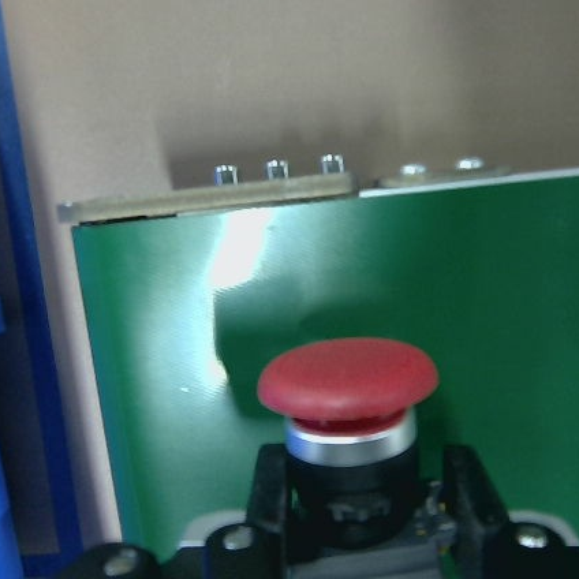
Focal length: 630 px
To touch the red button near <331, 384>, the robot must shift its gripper 0.01 m to the left, 0.03 m up and 0.02 m back.
